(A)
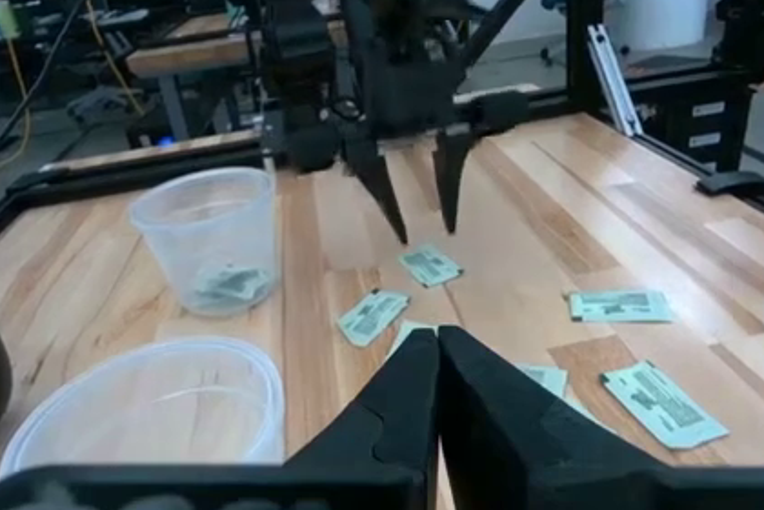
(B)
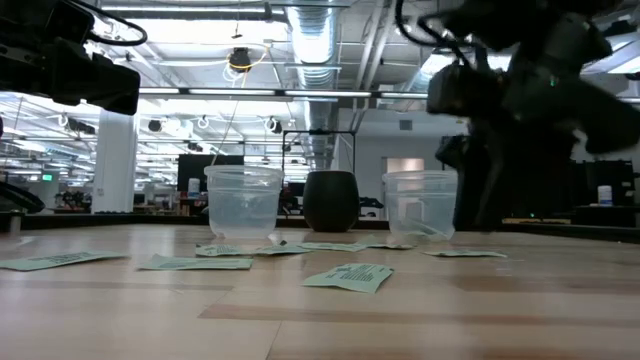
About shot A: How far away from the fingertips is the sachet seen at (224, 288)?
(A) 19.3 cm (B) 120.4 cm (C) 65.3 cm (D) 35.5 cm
D
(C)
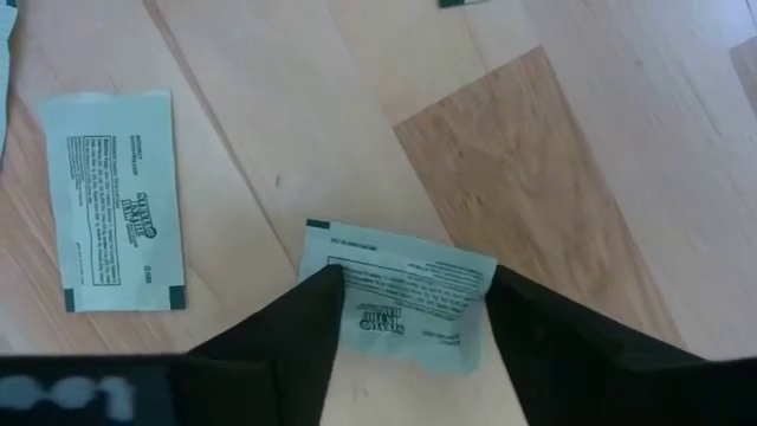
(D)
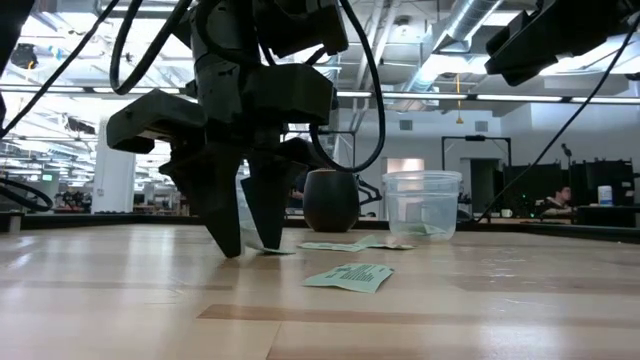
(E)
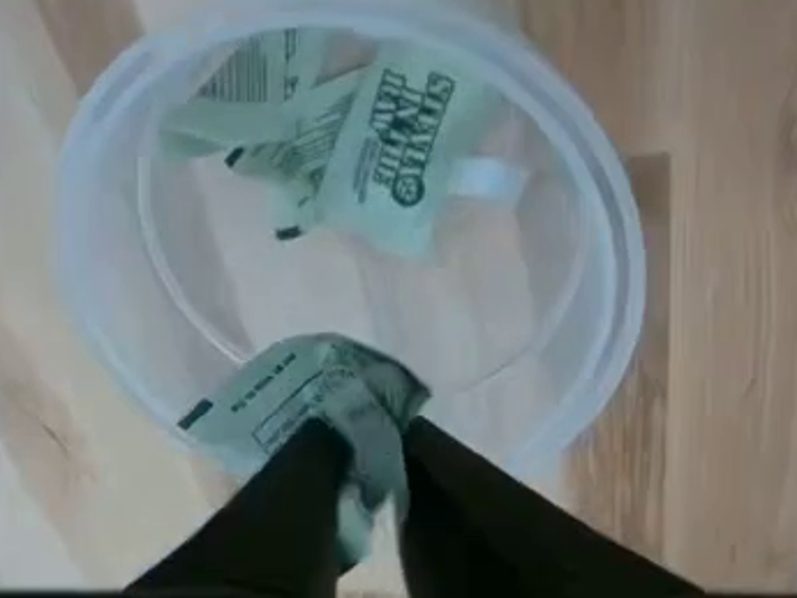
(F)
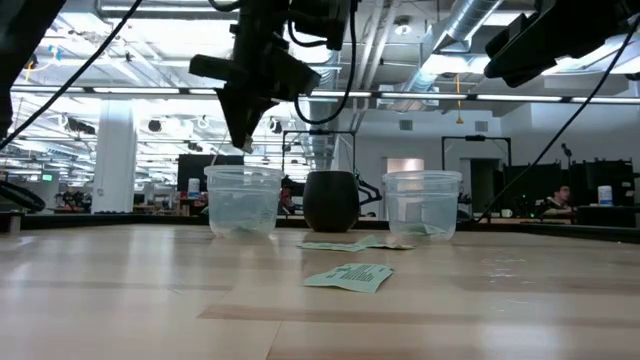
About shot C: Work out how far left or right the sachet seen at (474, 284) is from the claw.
right 1.6 cm
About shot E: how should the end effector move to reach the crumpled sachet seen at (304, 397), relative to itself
left 1.0 cm, up 0.7 cm and forward 0.2 cm
